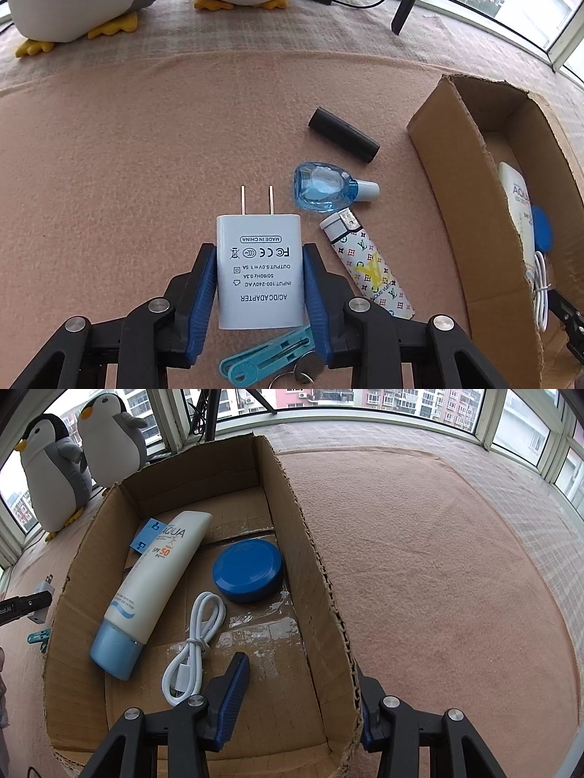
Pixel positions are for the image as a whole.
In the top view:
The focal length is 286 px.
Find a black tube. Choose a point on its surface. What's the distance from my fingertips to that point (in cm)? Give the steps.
Where the fingertips would meet: at (258, 252), depth ≈ 13.1 cm
Black tube: at (343, 135), depth ≈ 18.5 cm
Forward = object depth − fingertip depth = 18.5 − 13.1 = 5.4 cm
Right of the fingertips ≈ 5.8 cm
Down from the fingertips ≈ -6.4 cm
Distance = √(forward² + right² + down²) = √(5.4² + 5.8² + (-6.4)²) = 10.2 cm
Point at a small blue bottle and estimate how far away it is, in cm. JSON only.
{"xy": [320, 192], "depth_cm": 16.2}
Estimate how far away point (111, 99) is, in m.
0.192
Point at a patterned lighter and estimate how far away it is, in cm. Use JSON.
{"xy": [367, 269], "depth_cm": 14.6}
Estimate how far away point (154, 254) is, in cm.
14.7
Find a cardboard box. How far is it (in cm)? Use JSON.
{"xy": [450, 194], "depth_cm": 16.5}
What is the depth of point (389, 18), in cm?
31.3
